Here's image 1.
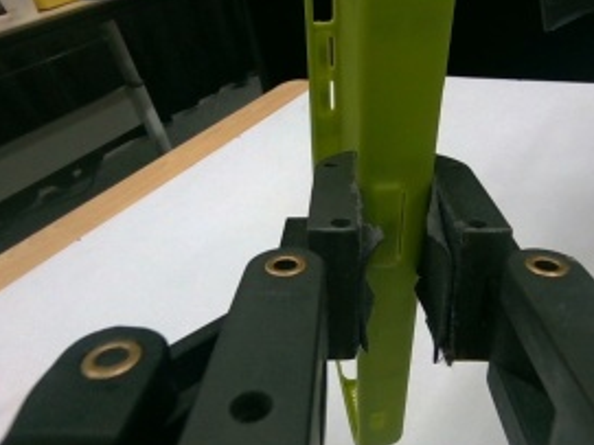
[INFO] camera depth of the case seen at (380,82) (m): 0.081
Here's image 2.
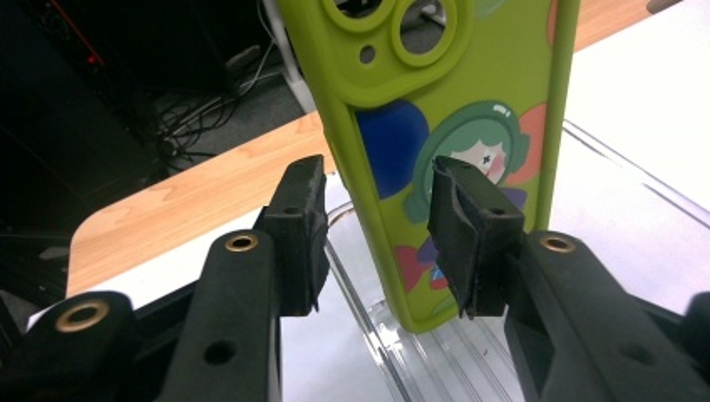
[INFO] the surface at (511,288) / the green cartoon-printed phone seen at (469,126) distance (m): 0.048
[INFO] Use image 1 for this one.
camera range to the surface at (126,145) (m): 2.263
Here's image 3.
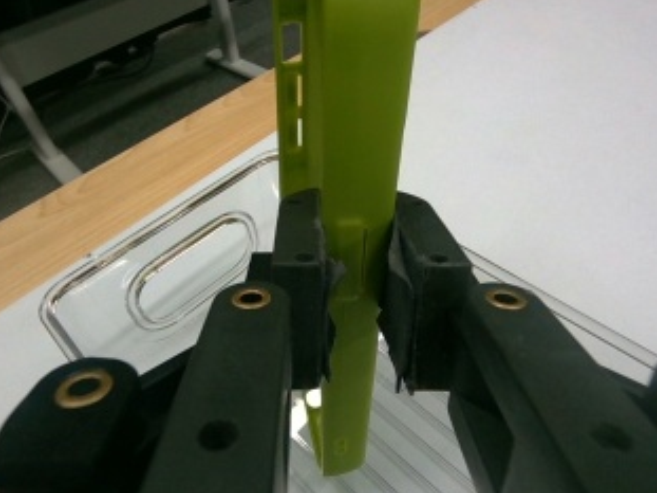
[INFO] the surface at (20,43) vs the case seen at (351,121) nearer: case seen at (351,121)
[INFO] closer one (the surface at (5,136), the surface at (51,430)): surface at (51,430)
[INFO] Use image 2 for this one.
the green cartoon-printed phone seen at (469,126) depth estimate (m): 0.103
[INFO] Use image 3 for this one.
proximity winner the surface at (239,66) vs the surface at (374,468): surface at (374,468)
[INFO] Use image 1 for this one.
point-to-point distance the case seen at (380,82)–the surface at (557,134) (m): 0.392
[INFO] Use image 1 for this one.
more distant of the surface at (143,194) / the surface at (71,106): surface at (71,106)
